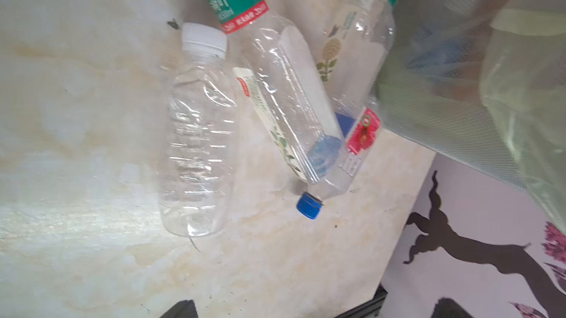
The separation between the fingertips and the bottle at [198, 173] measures 19.7 cm.
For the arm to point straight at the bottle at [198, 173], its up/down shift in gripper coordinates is 2.3 cm down.
